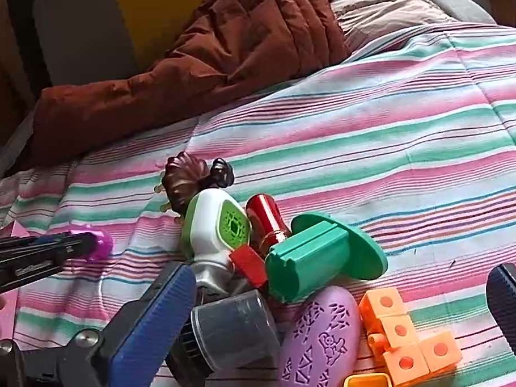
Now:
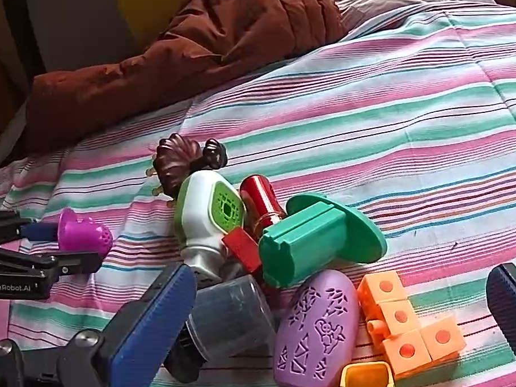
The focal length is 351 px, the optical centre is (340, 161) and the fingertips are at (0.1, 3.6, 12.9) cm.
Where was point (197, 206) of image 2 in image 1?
[205, 223]
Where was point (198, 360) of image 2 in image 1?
[205, 371]
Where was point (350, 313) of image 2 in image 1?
[352, 327]
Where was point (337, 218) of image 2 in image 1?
[340, 237]
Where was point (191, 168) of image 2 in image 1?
[199, 186]
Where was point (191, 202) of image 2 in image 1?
[199, 220]
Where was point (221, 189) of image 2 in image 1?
[228, 207]
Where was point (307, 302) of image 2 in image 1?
[311, 316]
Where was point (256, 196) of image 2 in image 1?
[261, 215]
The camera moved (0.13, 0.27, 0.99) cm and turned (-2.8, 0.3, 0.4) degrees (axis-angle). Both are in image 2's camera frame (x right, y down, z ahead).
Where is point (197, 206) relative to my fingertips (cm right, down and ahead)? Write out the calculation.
Same point in image 1: (205, 223)
Lens distortion: small
Without the rotation = (205, 223) rotated by (2.8, -0.3, -0.4) degrees = (204, 206)
Shift in x = 204 − 197 = 7 px, too small to triangulate
Estimated depth ≈ 21.5 cm
Right of the camera ≈ -9.4 cm
Down from the camera ≈ 2.9 cm
From the fingertips = (right, down, depth) − fingertips = (-9.4, 2.9, 21.5) − (0.1, 3.6, 12.9) = (-9.5, -0.7, 8.6) cm
Between the fingers? no
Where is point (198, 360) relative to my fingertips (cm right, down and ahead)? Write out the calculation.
Same point in image 1: (205, 371)
Lens distortion: too large to triangulate
Estimated depth ≈ 16.4 cm
Right of the camera ≈ -8.1 cm
Down from the camera ≈ 11.3 cm
From the fingertips = (right, down, depth) − fingertips = (-8.1, 11.3, 16.4) − (0.1, 3.6, 12.9) = (-8.2, 7.7, 3.5) cm
Between the fingers? no
